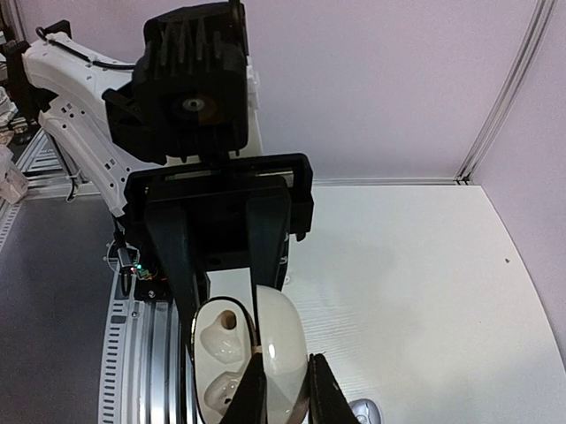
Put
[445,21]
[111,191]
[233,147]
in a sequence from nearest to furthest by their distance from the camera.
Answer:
[233,147] < [111,191] < [445,21]

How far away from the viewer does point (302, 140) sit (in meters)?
0.644

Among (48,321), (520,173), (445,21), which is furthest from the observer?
(520,173)

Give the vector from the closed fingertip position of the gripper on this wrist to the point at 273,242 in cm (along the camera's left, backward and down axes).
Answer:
(0.6, -3.7, -3.9)

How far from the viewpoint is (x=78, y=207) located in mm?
571

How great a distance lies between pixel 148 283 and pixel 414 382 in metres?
0.464

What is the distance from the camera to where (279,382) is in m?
0.079

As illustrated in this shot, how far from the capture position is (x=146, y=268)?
46.3cm

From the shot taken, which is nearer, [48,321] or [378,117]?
[48,321]

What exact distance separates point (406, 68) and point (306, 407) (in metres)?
0.612

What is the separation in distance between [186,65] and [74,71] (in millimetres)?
254

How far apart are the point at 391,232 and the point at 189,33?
0.575 metres

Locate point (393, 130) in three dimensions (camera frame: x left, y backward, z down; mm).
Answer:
(-252, -644, -186)

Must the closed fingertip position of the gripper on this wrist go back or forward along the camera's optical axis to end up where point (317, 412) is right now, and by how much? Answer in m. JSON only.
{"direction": "back", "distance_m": 0.031}

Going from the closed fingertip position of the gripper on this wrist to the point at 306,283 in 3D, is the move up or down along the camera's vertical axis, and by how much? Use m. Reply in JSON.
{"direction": "down", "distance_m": 0.070}

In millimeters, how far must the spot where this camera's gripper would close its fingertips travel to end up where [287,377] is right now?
13

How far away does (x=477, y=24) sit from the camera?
438 millimetres

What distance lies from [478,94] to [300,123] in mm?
433

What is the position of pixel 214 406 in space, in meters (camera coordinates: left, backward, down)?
(0.023, -0.084, 0.065)

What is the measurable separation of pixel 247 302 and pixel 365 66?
1.577 ft

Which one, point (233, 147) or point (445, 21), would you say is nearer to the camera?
point (233, 147)

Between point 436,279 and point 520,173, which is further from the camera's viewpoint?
point 520,173

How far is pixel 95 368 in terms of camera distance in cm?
36.9

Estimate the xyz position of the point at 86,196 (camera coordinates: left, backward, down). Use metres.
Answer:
(0.456, -0.593, -0.034)

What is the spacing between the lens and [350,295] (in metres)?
0.494

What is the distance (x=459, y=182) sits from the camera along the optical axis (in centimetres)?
75.0

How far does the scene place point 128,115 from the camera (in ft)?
0.710
